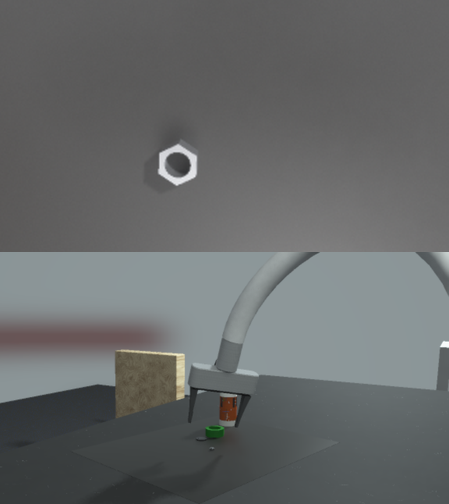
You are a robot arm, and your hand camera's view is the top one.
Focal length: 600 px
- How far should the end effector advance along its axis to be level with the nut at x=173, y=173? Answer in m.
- 0.052 metres
